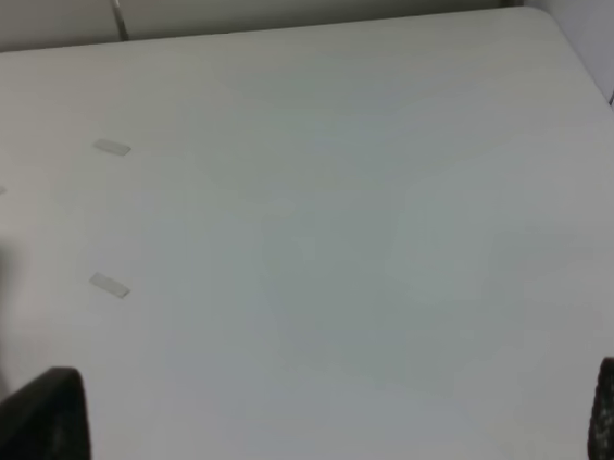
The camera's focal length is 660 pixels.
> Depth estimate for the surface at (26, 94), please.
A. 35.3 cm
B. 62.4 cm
B
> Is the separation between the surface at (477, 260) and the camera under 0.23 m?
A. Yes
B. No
B
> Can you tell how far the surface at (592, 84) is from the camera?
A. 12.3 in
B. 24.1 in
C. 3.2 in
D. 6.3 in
B
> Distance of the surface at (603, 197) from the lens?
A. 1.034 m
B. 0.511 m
B
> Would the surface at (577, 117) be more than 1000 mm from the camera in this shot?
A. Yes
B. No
B
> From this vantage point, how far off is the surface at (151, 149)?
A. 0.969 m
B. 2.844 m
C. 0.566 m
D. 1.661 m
C
